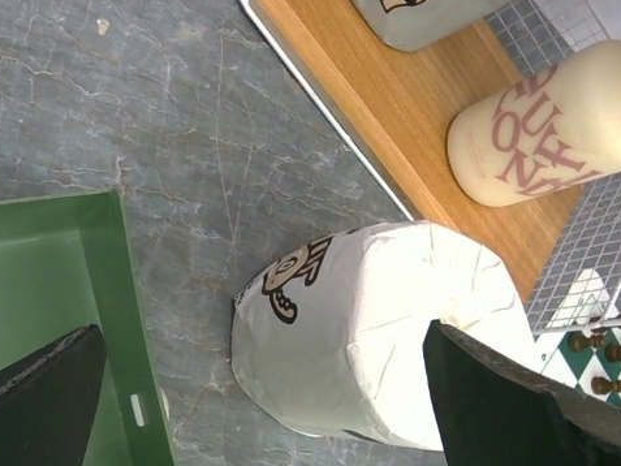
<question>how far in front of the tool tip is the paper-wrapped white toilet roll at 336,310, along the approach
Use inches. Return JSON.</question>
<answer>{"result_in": 2.0}</answer>
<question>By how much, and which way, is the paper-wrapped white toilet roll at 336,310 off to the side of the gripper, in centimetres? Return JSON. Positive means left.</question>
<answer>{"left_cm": -2.9}</answer>
